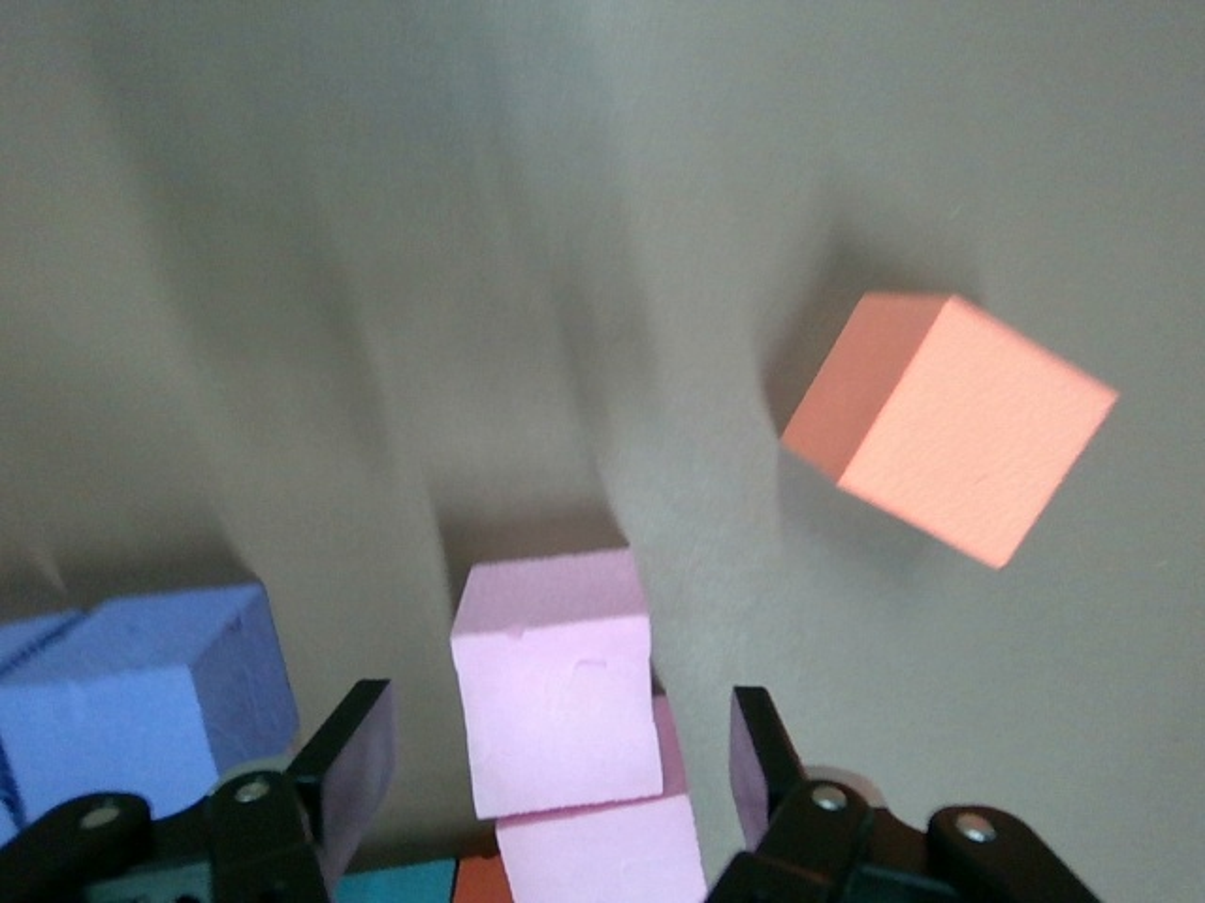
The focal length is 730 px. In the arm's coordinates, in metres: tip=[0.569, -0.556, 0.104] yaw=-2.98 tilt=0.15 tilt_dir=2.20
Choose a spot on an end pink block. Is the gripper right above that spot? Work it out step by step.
End pink block: at (554, 698)
Where the gripper would land: (561, 649)
Gap right in the picture ≈ -0.002 m
Gap up in the picture ≈ -0.015 m
Picture right, in the arm's axes = (cos(yaw), sin(yaw)) = (cos(-2.98), sin(-2.98)) = (-0.987, -0.161)
Picture up, in the arm's axes = (-sin(yaw), cos(yaw)) = (0.161, -0.987)
Move = gap right × picture right + gap up × picture up = -0.002 × (-0.987, -0.161) + (-0.015) × (0.161, -0.987) = (0.000, 0.015) m
New position = tip + move = (0.569, -0.556) + (0.000, 0.015) = (0.569, -0.541) m
Distance to move = √(0.000² + 0.015²) = 0.015 m
Lined up (within 0.02 m)? 0.015 < 0.02, so yes
